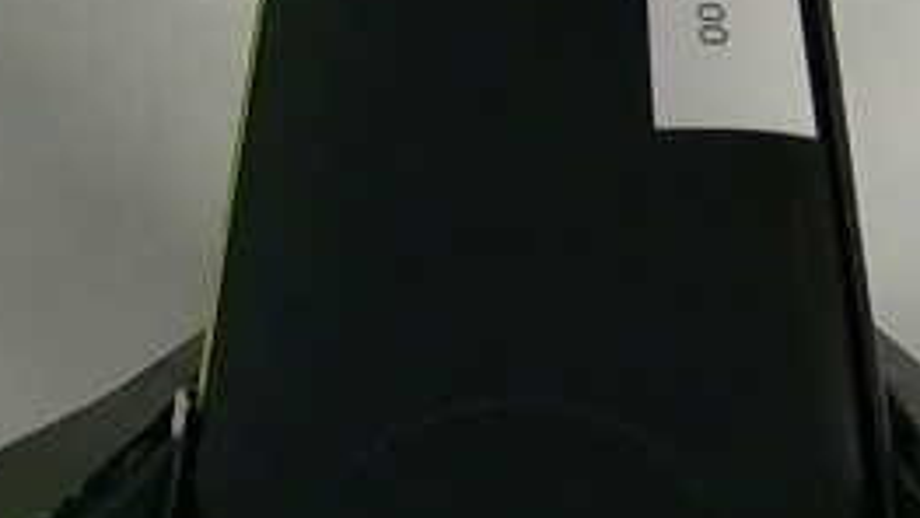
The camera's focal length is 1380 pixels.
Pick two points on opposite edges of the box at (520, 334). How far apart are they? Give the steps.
Actual size ≈ 5.1 cm
Endpoints: (211, 331), (869, 339)
Apparent size = √((869 − 211)² + (339 − 331)²) = 658 px
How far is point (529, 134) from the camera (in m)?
0.116
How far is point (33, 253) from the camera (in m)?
0.285
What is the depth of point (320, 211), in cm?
11.2
